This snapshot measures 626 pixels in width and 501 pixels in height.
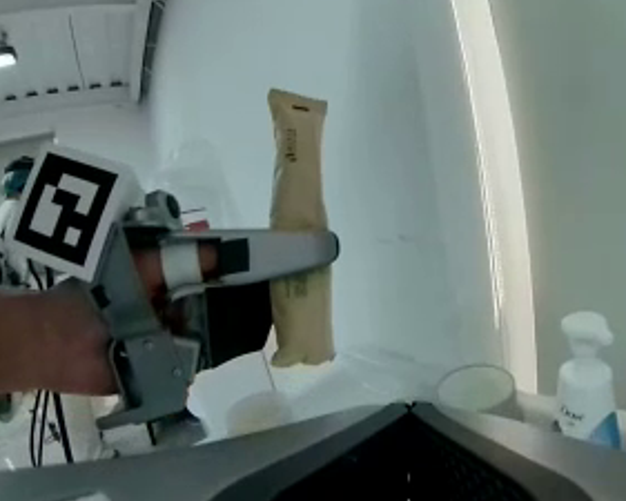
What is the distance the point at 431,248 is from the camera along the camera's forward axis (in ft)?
1.346

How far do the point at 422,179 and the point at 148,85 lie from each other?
4082 mm

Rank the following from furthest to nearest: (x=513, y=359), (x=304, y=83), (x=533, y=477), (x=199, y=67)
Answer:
(x=199, y=67)
(x=304, y=83)
(x=513, y=359)
(x=533, y=477)

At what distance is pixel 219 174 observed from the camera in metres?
1.271

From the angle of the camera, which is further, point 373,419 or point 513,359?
point 513,359

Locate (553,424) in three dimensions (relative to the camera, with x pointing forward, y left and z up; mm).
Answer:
(235, -209, -166)

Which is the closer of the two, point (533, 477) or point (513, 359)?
point (533, 477)

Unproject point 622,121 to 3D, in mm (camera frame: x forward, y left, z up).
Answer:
(271, -355, 159)

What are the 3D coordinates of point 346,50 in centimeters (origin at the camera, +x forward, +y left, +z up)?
(48.3, -3.8, 31.2)

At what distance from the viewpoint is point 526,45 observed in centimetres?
35.6

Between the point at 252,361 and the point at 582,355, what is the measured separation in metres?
1.269

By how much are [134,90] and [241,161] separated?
3666 millimetres

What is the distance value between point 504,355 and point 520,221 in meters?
0.215

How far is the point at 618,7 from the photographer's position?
234mm

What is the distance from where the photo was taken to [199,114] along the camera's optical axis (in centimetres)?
143.6

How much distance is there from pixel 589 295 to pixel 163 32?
2896 mm

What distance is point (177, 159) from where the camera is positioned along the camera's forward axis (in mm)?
1263

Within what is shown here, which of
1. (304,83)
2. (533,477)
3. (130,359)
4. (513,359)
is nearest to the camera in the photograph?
(533,477)

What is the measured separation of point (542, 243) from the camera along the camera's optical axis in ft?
1.332

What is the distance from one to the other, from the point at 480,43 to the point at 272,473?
552mm

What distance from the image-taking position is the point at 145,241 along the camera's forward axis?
18.9 centimetres

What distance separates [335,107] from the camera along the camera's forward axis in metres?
0.541

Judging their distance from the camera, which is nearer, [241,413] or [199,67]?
[241,413]
